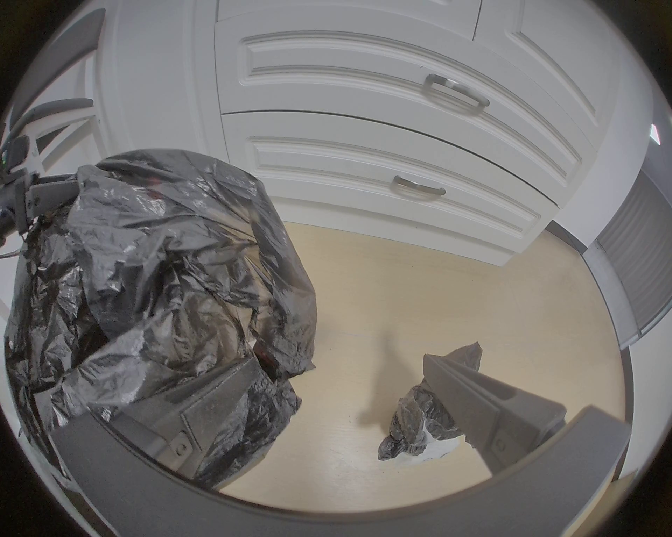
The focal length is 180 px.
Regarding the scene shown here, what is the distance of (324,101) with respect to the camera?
22.7cm

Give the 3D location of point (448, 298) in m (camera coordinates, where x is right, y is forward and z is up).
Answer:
(0.257, 0.372, -0.068)

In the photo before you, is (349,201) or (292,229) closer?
(349,201)

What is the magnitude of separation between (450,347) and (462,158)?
35.8 cm

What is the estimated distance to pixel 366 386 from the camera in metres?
0.254

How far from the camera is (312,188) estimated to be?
1.195 ft

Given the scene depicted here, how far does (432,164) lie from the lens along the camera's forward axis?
0.283 metres

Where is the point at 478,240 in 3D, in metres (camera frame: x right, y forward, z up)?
(0.376, 0.403, 0.075)

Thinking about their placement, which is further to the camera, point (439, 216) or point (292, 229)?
point (292, 229)

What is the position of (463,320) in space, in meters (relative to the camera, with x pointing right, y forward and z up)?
(0.280, 0.343, -0.113)

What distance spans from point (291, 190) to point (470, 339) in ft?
1.642

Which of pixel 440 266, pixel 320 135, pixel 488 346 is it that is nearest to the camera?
pixel 320 135

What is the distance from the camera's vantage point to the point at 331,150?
0.296 metres

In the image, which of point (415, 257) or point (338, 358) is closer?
point (338, 358)

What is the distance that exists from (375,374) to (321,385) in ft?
0.292

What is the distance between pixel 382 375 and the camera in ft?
0.874

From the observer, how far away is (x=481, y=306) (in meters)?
0.370

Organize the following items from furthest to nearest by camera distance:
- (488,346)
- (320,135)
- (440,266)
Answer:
1. (440,266)
2. (488,346)
3. (320,135)

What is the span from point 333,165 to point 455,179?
0.792 feet

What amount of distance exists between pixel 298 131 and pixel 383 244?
0.316 m

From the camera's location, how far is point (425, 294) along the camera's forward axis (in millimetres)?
374

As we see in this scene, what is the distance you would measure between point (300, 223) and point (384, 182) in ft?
0.750

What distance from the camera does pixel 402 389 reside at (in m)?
0.253
